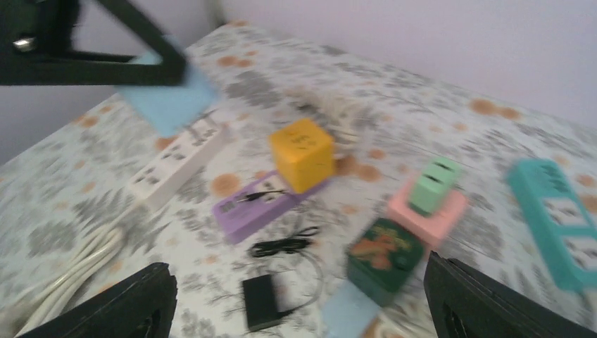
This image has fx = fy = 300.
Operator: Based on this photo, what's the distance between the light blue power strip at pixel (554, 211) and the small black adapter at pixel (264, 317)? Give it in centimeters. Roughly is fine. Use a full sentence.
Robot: distance from the light blue power strip at pixel (554, 211) to the small black adapter at pixel (264, 317) is roughly 34 centimeters
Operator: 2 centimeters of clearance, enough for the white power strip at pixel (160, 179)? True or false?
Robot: false
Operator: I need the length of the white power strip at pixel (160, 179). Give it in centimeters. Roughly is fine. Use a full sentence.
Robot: Based on the photo, the length of the white power strip at pixel (160, 179) is estimated at 16 centimeters.
